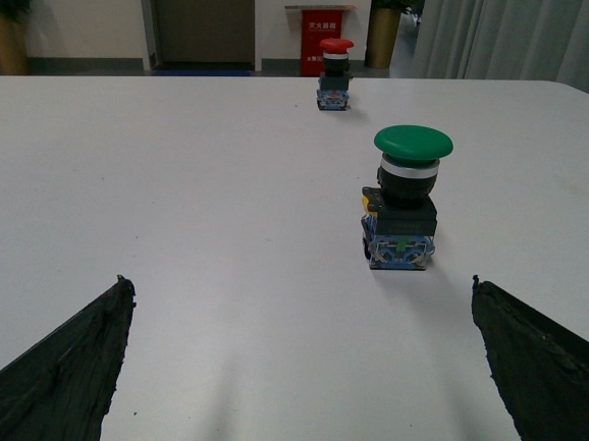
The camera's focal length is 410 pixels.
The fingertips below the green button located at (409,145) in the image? yes
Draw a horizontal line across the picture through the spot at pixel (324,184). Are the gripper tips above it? no
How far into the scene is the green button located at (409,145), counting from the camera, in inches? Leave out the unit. 7.9
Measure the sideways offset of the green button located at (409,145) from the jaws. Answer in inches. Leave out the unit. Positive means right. 2.5
